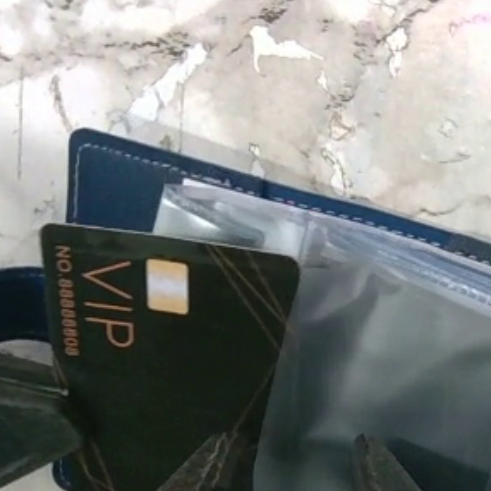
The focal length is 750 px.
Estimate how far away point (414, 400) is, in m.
0.15
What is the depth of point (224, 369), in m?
0.16
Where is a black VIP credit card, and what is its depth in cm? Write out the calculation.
Position in the image: (169, 306)
Endpoints: (62, 379), (277, 360)
Size in the image = √((277 − 62)² + (379 − 360)²) = 216 px
True size ≈ 4.8 cm
Depth = focal length × true size / size in the image = 750 × 4.8 / 216 = 16.7 cm
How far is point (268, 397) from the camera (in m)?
0.16
